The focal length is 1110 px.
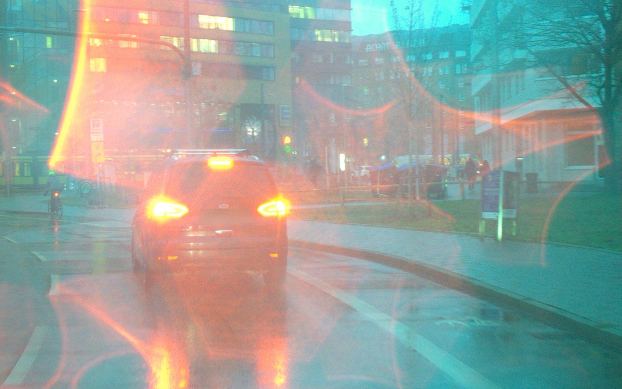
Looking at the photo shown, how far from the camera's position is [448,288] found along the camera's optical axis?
14819 millimetres

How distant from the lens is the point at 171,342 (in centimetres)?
1317

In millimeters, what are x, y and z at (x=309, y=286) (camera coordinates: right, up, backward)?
(13, -1145, -13406)

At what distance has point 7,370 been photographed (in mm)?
8737

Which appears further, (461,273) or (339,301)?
(461,273)

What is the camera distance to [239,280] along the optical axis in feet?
43.9

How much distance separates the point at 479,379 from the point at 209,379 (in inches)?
213

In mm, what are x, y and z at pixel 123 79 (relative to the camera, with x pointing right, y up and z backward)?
(-7886, 4686, -47261)

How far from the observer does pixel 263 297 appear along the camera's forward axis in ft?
44.0

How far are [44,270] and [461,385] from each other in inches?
1591

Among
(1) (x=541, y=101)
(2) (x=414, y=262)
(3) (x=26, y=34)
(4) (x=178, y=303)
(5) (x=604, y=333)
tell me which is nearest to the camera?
(5) (x=604, y=333)

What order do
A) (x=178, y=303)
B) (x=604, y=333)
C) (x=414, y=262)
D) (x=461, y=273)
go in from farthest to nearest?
(x=414, y=262) > (x=461, y=273) > (x=178, y=303) > (x=604, y=333)

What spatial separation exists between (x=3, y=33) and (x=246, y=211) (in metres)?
19.9

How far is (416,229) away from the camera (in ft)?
82.1

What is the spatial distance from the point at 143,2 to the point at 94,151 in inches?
260

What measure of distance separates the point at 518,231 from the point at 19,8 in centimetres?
1591

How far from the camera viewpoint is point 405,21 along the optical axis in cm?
2782

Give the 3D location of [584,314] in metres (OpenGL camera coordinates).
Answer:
(2.84, -1.27, -11.43)

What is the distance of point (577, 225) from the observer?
24.4 m

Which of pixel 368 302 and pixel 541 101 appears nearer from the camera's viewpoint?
pixel 368 302

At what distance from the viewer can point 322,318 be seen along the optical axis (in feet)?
44.2

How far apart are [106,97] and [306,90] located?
34950mm
